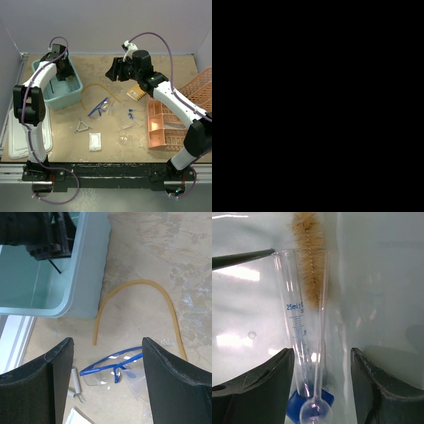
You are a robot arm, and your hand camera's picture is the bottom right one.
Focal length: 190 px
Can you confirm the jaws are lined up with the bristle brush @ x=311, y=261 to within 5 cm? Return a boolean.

True

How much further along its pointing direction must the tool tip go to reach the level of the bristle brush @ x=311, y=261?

Something like 0.086 m.

